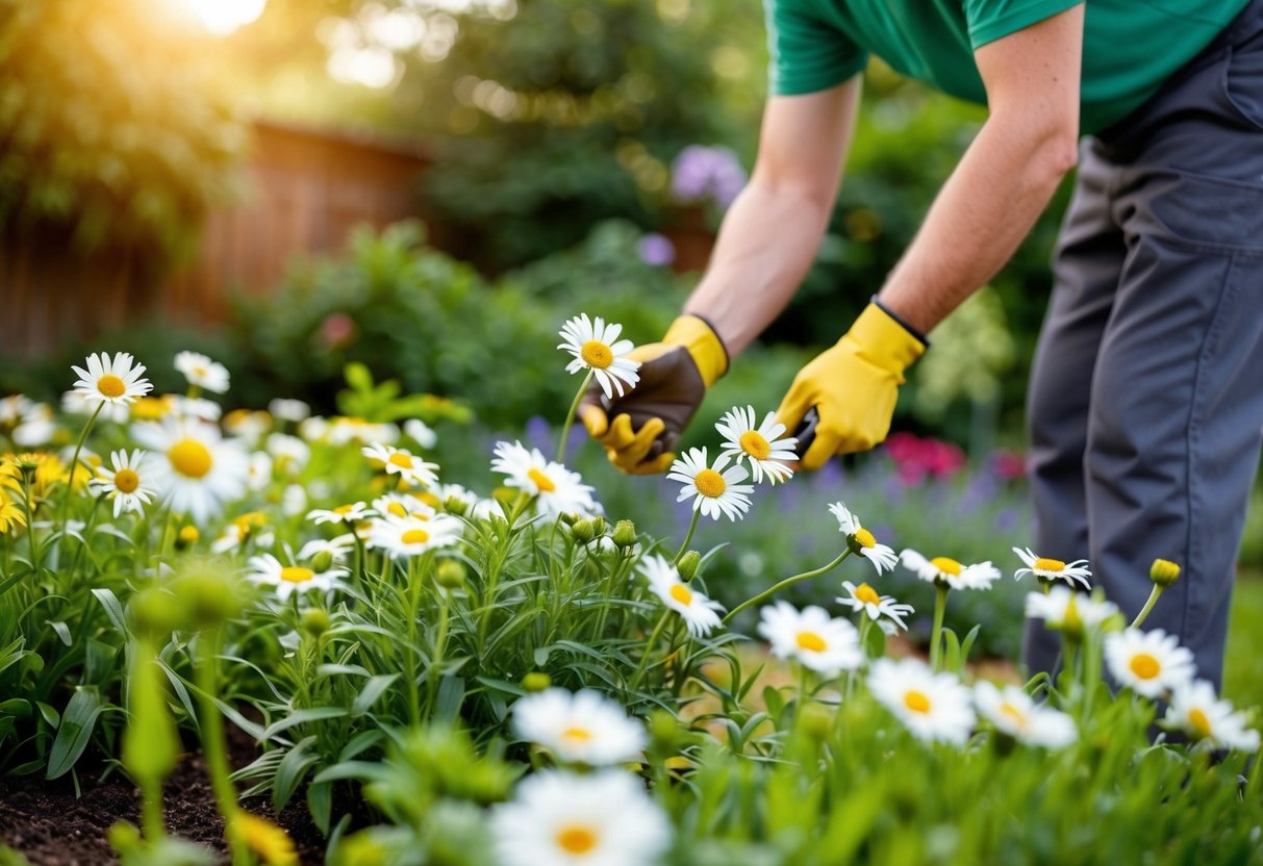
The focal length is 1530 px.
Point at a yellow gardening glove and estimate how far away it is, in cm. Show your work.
Pixel: (853, 386)
Endpoints: (802, 467), (899, 322)
Size in pixels = √((899 − 802)² + (467 − 322)²) = 174 px
True size ≈ 14.3 cm
Distance from the camera = focal length × true size / size in pixels = 1530 × 14.3 / 174 = 125.7 cm
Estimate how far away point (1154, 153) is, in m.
1.295
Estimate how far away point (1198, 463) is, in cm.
124.7
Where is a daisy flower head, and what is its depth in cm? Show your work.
Pixel: (579, 726)
Endpoints: (513, 710), (645, 743)
Size in pixels = √((645 − 513)² + (743 − 710)²) = 136 px
True size ≈ 7.1 cm
Distance from the camera = focal length × true size / size in pixels = 1530 × 7.1 / 136 = 79.9 cm
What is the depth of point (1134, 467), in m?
1.255
